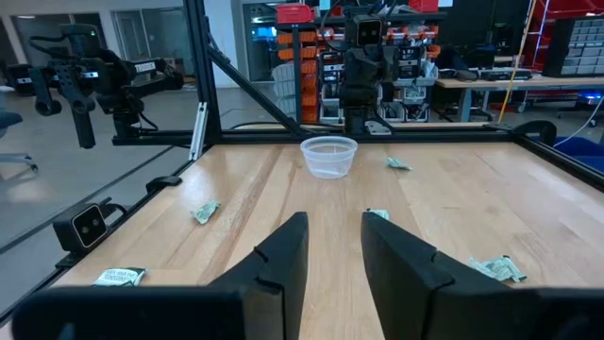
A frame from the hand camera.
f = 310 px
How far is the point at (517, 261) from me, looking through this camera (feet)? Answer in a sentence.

Relative to the camera, the point at (517, 261) sits at a depth of 1.1 feet.

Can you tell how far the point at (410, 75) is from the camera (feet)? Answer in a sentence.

Seen from the camera, the point at (410, 75) lies at a depth of 6.9 feet.

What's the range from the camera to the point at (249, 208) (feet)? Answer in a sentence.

Measured from the camera, the point at (249, 208) is 1.5 feet away.

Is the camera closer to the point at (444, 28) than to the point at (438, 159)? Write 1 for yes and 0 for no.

0

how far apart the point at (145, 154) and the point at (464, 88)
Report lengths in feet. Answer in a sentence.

Taking depth into account, the point at (145, 154) and the point at (464, 88) are 10.4 feet apart.

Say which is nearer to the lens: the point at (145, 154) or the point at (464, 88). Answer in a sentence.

Of the point at (464, 88) and the point at (145, 154), the one nearer the lens is the point at (464, 88).

